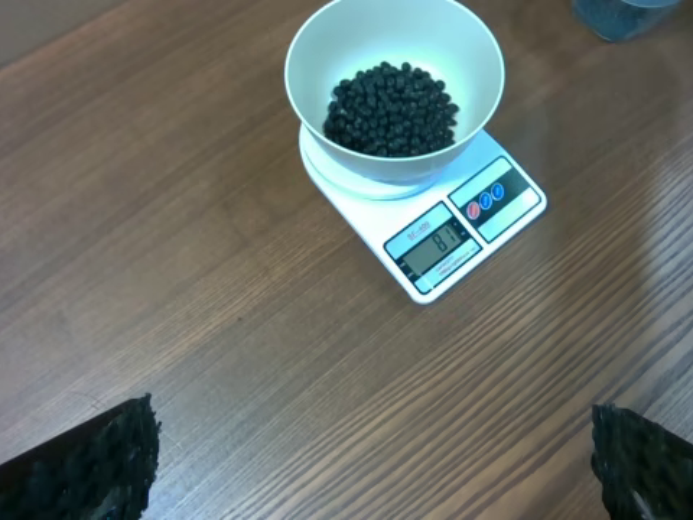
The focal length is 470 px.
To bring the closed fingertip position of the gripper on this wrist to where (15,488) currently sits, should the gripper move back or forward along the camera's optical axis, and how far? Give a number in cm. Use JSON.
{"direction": "back", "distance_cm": 3.0}

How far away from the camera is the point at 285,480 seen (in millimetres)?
358

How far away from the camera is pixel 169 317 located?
40.9 cm

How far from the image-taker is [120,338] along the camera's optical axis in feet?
1.335

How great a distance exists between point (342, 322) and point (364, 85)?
208 mm

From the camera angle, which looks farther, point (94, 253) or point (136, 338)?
point (94, 253)

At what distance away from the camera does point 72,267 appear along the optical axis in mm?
433

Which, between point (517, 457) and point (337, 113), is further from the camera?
point (337, 113)

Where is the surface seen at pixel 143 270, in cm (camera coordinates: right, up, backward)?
(-17.7, -1.0, -42.6)

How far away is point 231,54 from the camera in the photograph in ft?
1.634

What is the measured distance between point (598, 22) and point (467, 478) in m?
0.456

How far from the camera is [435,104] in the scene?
406 millimetres

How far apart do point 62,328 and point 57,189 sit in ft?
0.447

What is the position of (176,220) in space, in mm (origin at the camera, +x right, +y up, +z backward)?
(-153, 36, -439)

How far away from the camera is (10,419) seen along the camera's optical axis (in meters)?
0.393

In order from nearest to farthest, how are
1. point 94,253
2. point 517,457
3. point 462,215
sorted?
point 517,457 < point 462,215 < point 94,253

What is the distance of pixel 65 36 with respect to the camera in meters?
0.522

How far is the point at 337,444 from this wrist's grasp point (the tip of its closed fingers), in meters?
0.290

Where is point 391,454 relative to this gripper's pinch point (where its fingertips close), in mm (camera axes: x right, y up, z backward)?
(29, -115, -262)

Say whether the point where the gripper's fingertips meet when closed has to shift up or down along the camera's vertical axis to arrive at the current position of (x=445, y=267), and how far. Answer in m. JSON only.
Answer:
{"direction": "up", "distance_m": 0.027}

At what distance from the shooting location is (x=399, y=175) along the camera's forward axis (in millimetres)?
354

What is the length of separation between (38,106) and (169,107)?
5.29 inches

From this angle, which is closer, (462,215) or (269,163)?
(462,215)

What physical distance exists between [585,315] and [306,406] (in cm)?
24.2

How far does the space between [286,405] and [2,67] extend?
0.464 metres

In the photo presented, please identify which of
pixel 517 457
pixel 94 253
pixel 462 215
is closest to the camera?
pixel 517 457

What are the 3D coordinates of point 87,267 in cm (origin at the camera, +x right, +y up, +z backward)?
(-22.8, -0.7, -43.2)
